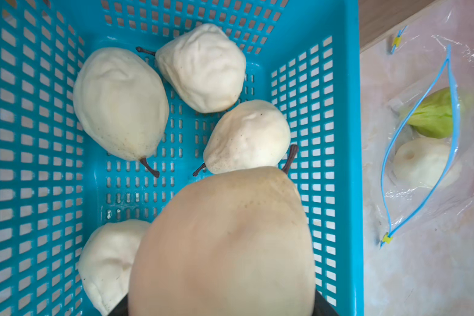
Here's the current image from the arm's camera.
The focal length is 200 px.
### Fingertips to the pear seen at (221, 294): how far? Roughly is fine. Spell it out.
Four centimetres.

